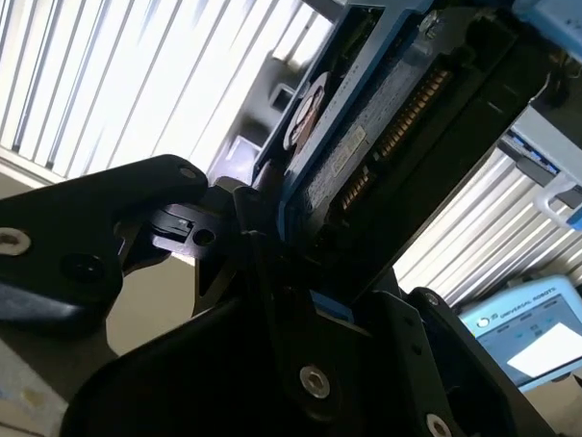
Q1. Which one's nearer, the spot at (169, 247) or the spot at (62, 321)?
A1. spot at (62, 321)

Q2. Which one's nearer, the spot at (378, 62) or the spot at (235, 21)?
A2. spot at (378, 62)

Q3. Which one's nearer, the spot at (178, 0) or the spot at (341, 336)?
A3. spot at (341, 336)

